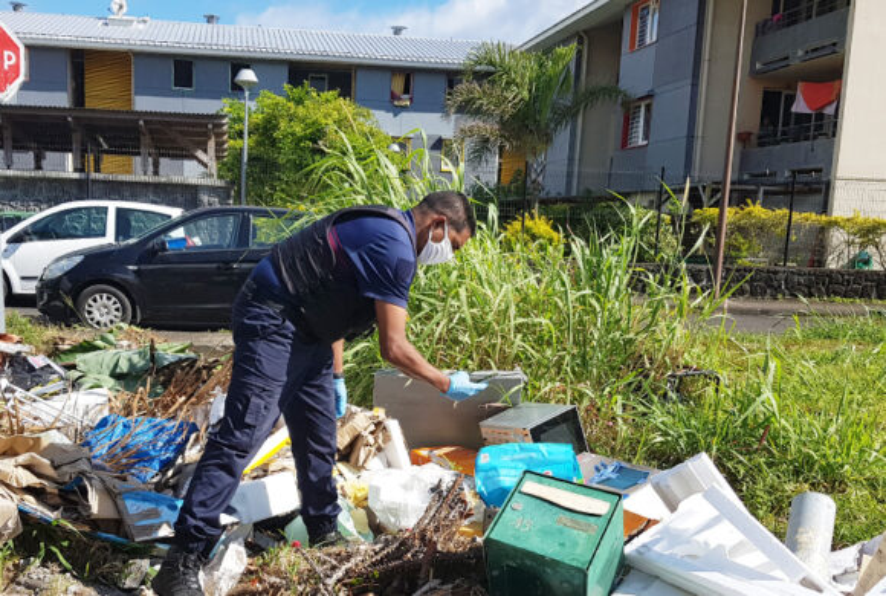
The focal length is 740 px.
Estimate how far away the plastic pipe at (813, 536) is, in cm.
301.8
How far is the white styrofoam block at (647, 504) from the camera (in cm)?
334.4
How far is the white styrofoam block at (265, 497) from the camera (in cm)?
336.3
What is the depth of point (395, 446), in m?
4.062
